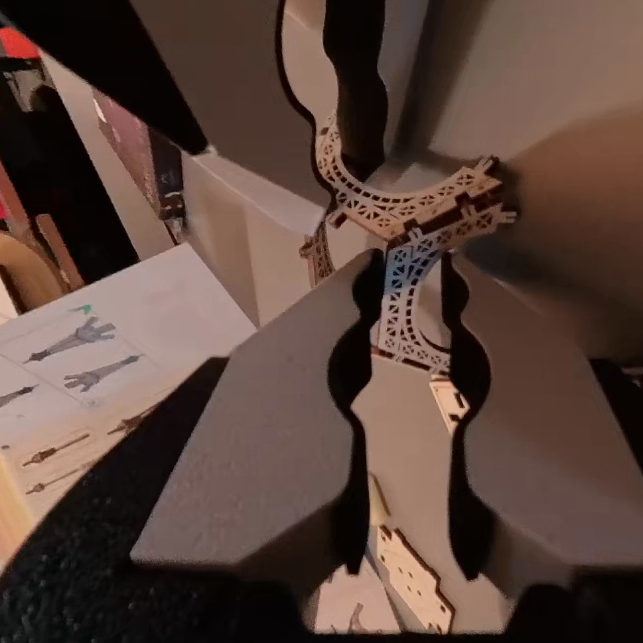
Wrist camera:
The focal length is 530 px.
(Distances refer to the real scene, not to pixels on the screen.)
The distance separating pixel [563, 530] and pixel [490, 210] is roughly 7.8 cm.
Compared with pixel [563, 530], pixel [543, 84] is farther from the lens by 4.0 cm.
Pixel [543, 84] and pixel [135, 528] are 10.7 cm apart.
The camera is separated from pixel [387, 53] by 11.4 cm.
